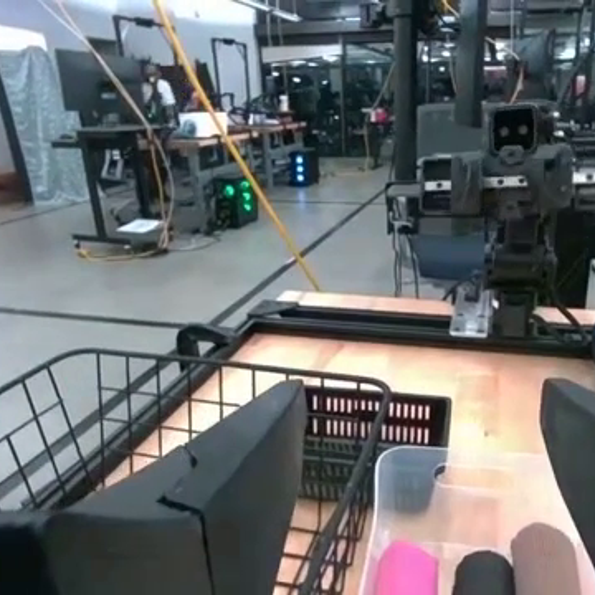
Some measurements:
**Quick sanity check: is the brown roll at 542,546 closer than 100 mm to the end effector tips? Return a boolean.**
False

**How far forward until the jaws are level with the pink roll at 407,571? Answer in mm. Roughly is fine.**
152

**For the gripper to line up with the pink roll at 407,571, what vertical move in the end effector's frame is needed? Answer in mm. Roughly is fine. Count up as positive.**
-208

